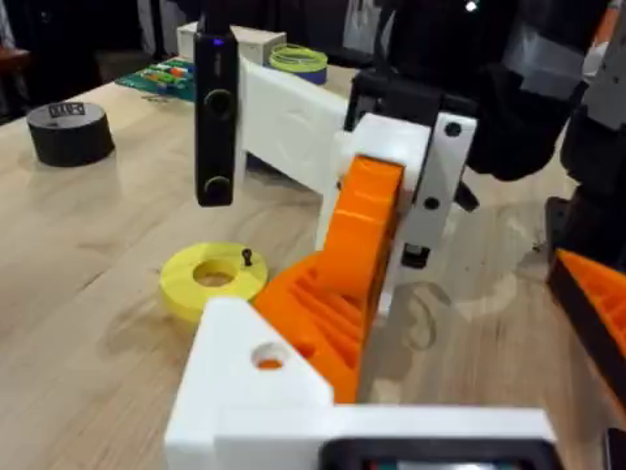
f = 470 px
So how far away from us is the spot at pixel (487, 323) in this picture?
About 400 millimetres
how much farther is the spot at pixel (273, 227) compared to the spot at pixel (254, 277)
About 90 millimetres
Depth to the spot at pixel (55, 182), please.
About 545 millimetres
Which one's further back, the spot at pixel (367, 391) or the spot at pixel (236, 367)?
The spot at pixel (367, 391)
